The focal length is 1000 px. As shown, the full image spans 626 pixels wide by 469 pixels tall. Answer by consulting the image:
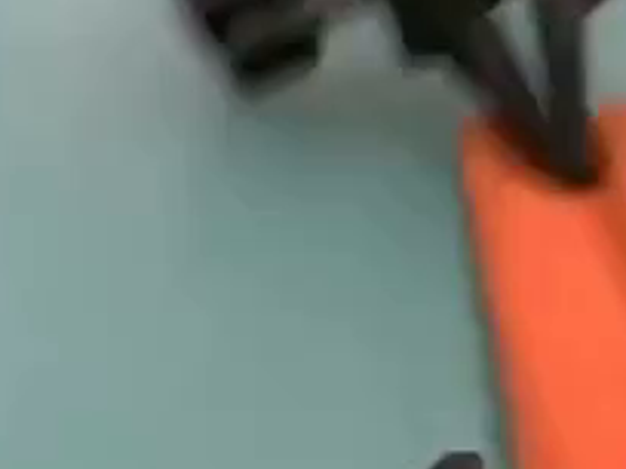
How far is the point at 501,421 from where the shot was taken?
243mm

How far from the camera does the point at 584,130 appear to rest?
1.005 feet

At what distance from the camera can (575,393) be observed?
241 millimetres

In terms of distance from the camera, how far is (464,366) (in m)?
0.26

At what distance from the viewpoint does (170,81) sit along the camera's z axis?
1.223 feet

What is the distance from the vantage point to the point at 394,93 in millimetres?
373

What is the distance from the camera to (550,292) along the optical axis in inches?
10.72

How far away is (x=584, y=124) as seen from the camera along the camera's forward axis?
30.7cm

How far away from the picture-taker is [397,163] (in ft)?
1.10
